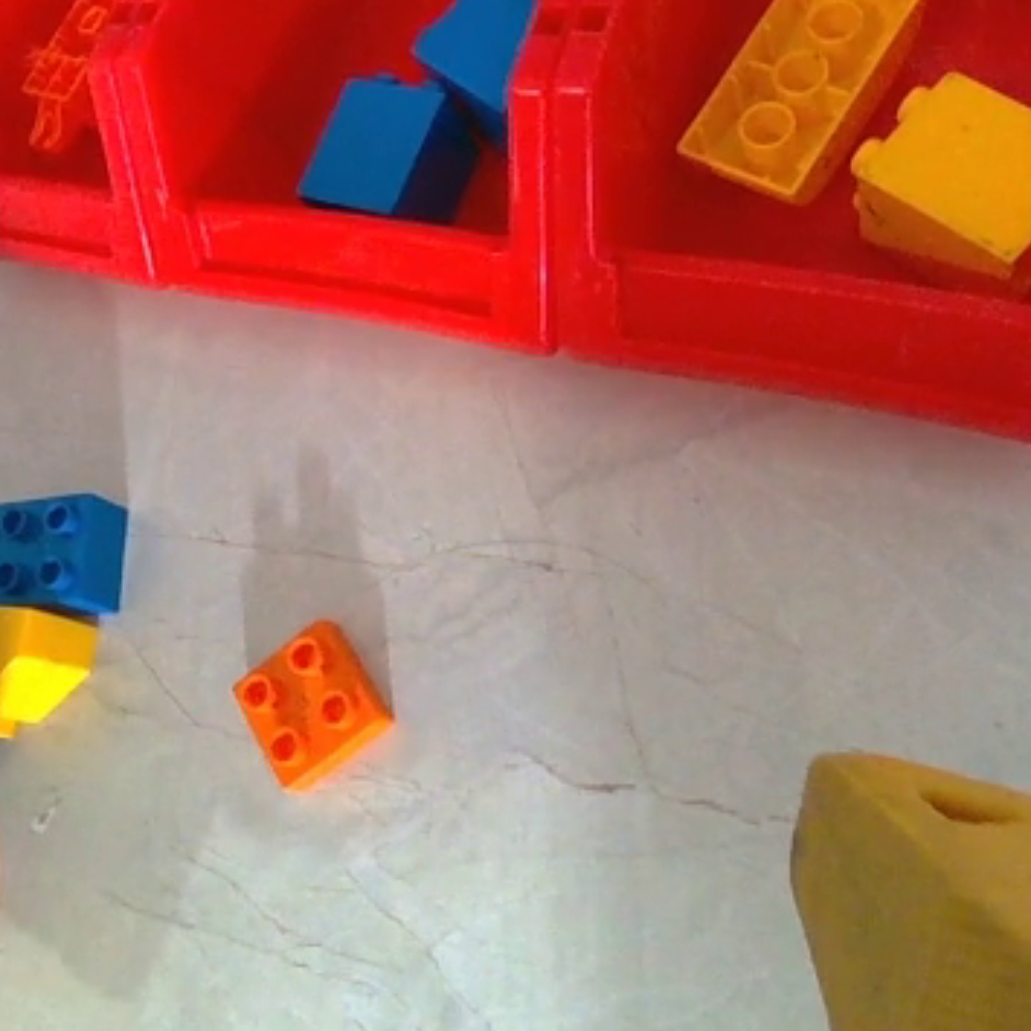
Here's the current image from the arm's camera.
Operator: Which way, up or down in the image, would the smaller blue brick at (53, 550) have to slide to end up at the small orange brick at (312, 707)?
Robot: Down
Operator: Would the small orange brick at (312, 707) be narrow enough to fit between fingers spread 1 cm apart?
Robot: No
Operator: I need the small orange brick at (312, 707) at the smaller blue brick at (53, 550). Do I move it left or right in the picture?
Robot: Left
Operator: Relative to the yellow lego at (776, 129), is the small orange brick at (312, 707) on the left or the right in the image?
Robot: Left
Operator: Image question: is the yellow lego at (776, 129) up or down from the small orange brick at (312, 707)?
Robot: Up
